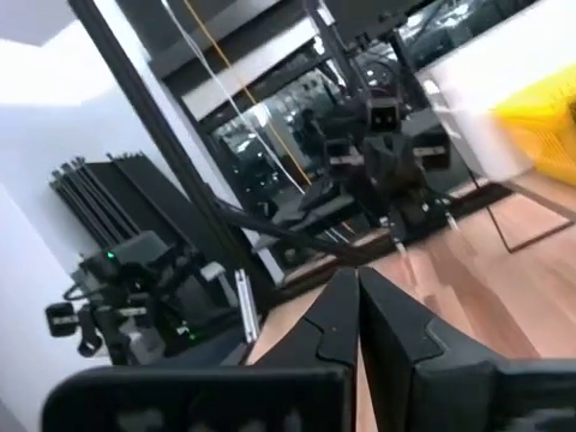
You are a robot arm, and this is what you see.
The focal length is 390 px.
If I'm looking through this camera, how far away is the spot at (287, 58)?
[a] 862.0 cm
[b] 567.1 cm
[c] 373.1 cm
c
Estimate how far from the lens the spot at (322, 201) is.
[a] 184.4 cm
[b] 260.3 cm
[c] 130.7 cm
c
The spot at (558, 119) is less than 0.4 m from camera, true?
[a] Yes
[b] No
a
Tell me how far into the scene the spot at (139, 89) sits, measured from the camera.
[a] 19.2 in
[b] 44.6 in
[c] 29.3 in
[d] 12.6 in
c
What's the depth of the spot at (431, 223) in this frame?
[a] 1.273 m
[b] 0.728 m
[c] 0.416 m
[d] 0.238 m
b
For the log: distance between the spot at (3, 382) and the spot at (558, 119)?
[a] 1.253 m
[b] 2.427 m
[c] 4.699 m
b
